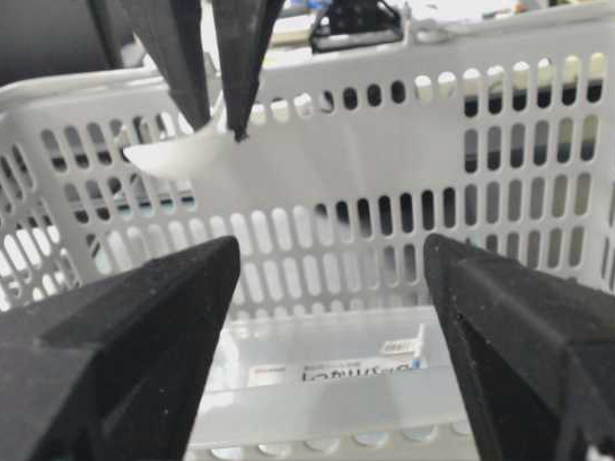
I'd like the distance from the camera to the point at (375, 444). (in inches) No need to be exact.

Its depth is about 10 in.

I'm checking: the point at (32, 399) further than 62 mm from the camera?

yes

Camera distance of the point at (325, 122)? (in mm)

The depth is 407 mm.

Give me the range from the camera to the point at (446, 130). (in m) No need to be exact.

Estimated at 0.41 m.

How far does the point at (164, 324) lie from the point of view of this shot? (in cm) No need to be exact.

That's 11 cm.

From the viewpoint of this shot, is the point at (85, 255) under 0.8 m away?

yes

